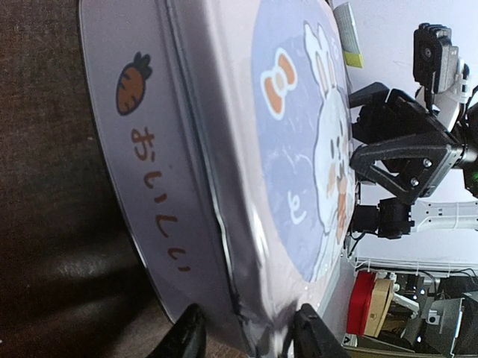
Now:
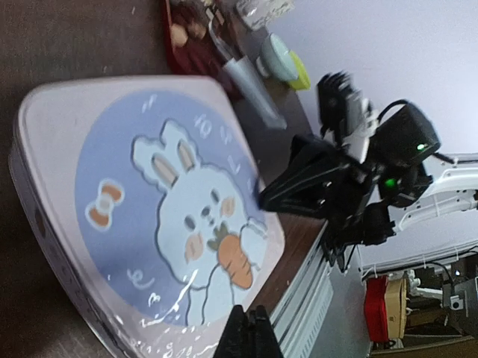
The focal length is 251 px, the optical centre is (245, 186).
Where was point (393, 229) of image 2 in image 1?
[411, 228]
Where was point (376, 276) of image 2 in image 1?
[368, 270]
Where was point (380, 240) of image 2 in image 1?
[394, 236]
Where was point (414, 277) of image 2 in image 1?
[395, 281]
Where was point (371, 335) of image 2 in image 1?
[349, 326]
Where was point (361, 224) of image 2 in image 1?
[381, 214]
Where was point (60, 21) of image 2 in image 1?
out of view
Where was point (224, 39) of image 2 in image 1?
out of view
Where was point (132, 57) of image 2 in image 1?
out of view
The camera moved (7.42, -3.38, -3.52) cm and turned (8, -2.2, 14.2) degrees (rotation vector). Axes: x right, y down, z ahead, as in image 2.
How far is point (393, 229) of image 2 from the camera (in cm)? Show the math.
Match in image 1: (411, 228)
Lens distortion: too large to triangulate
Estimated depth ≈ 45.3 cm
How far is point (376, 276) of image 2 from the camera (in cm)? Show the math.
Match in image 1: (368, 270)
Lens distortion: too large to triangulate
Estimated depth ≈ 72.8 cm
